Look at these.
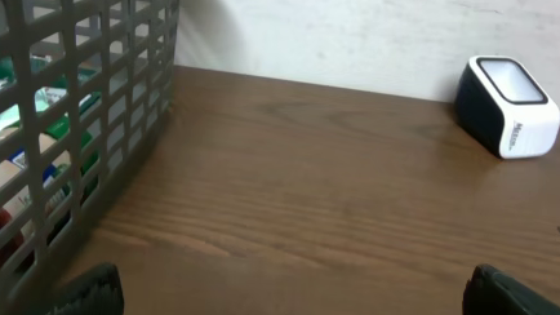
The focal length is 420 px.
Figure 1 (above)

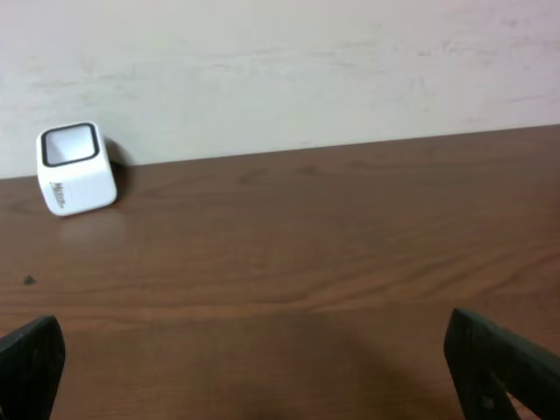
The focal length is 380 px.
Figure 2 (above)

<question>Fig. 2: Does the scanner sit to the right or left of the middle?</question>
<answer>left</answer>
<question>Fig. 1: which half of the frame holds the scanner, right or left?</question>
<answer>right</answer>
